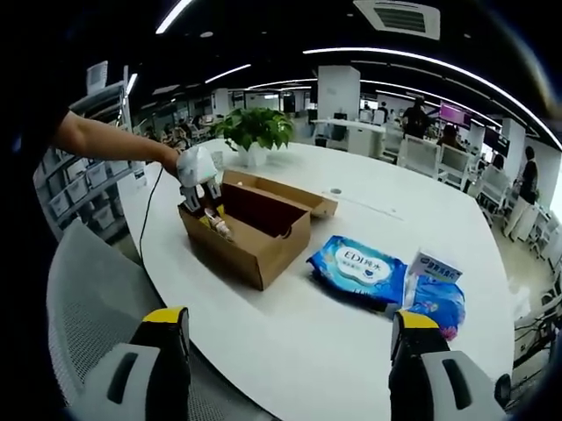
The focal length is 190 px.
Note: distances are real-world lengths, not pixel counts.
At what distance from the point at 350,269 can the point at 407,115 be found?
2.782m

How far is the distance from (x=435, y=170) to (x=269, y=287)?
2.148m

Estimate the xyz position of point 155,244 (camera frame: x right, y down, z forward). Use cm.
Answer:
(-37.2, 5.2, 42.0)

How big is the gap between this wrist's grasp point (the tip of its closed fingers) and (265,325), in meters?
0.180

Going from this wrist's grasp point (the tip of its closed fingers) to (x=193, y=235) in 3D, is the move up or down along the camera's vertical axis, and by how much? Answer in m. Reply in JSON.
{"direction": "up", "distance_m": 0.031}

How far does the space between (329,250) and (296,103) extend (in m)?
6.382

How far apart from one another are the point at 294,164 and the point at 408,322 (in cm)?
87.4

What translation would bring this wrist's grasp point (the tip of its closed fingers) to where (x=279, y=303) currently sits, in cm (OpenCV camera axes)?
(-2.8, 7.8, 17.3)

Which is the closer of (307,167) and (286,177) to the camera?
(286,177)

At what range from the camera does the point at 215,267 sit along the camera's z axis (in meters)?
0.364

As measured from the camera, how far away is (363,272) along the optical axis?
0.988ft

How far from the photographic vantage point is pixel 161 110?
420.3cm

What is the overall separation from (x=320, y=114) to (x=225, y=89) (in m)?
3.400

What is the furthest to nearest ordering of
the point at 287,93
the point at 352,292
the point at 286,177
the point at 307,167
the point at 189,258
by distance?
the point at 287,93 > the point at 307,167 > the point at 286,177 > the point at 189,258 > the point at 352,292

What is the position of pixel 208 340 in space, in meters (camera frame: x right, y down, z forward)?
(-0.129, 0.185, 0.236)

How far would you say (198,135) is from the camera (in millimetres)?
5009

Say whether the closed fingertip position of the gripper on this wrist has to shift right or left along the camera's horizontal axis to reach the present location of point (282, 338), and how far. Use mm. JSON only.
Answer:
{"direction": "left", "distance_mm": 22}

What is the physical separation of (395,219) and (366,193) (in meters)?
0.168

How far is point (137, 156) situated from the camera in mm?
288

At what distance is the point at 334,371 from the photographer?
199mm

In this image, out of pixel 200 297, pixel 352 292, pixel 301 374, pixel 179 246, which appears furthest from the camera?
pixel 179 246

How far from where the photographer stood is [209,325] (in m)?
0.258

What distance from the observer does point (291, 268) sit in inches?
14.32

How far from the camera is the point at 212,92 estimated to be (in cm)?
476.9

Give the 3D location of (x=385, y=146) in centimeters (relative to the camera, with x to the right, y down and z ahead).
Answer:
(160.5, -131.0, 259.8)

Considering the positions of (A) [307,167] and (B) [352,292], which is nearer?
(B) [352,292]

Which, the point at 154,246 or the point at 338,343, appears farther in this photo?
the point at 154,246
